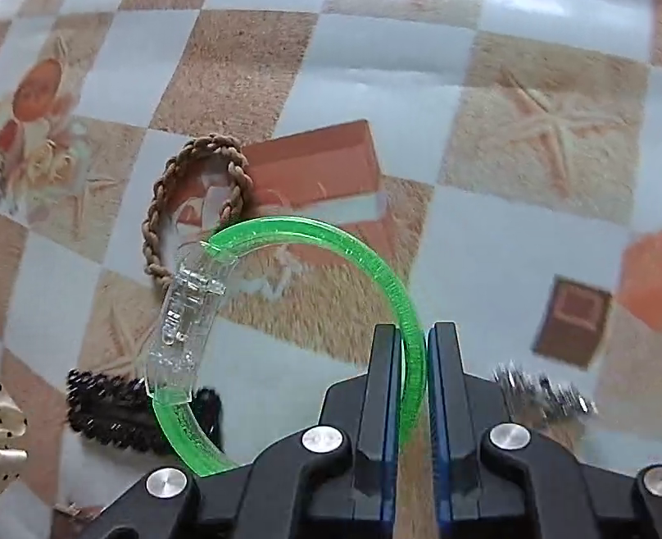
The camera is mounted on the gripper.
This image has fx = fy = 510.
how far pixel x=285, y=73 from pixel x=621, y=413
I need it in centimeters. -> 17.2 cm
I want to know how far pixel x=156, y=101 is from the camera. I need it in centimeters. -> 21.1 cm
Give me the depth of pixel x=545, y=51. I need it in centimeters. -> 15.4 cm
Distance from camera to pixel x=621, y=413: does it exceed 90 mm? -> Yes
